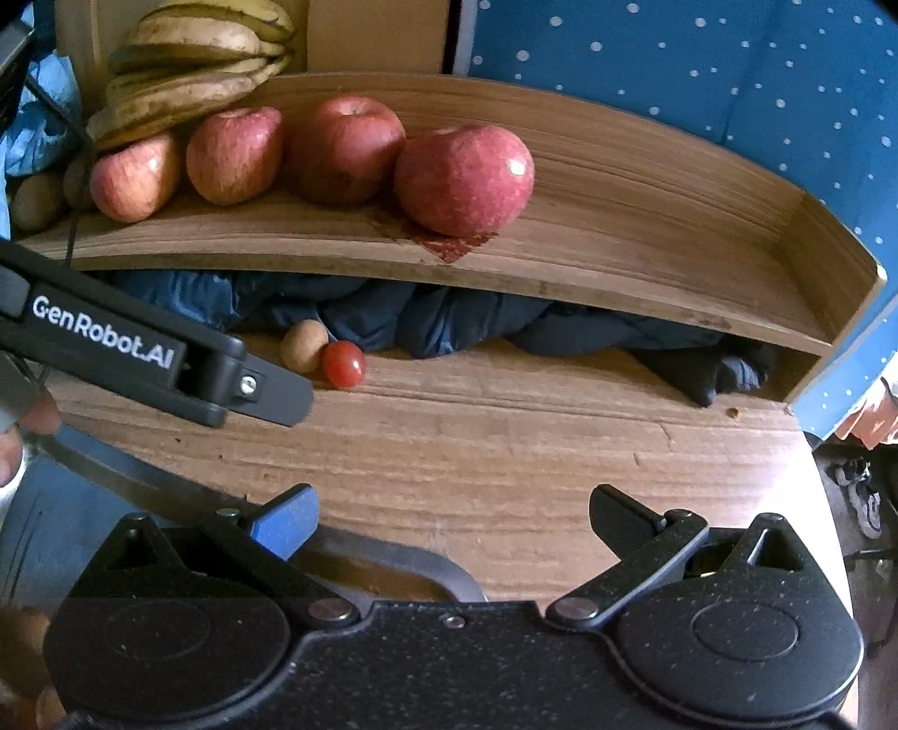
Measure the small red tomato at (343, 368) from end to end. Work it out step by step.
Real span ~ 2.5 cm
Edges: (343, 341), (343, 388)
Span in the image = 388 - 341 = 47 px
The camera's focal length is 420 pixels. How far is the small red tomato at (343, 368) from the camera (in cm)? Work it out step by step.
Depth = focal length * real span / span in the image = 420 * 2.5 / 47 = 22.3 cm
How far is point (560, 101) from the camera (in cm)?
21.2
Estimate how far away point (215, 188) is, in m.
0.190
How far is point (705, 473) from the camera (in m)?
0.214
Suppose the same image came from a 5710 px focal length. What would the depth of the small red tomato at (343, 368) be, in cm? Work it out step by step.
Depth = focal length * real span / span in the image = 5710 * 2.5 / 47 = 303.7 cm
